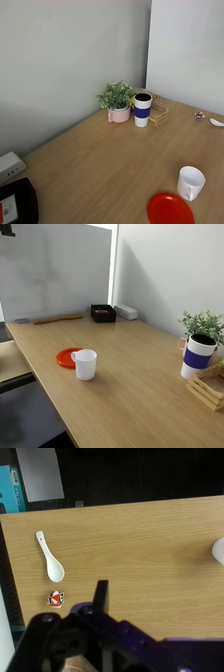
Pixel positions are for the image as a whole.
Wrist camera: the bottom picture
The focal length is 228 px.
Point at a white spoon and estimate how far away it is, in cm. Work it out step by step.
Position in the image: (53, 565)
Opposite edges: (36, 532), (60, 581)
Size in the image = sqrt((60 - 36)^2 + (581 - 532)^2) = 55 px
Actual size: about 14.4 cm
Depth = focal length * actual size / size in the image = 228 * 14.4 / 55 = 59.7 cm
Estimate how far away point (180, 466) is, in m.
1.231
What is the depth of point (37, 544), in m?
0.612
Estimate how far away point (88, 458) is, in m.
1.220
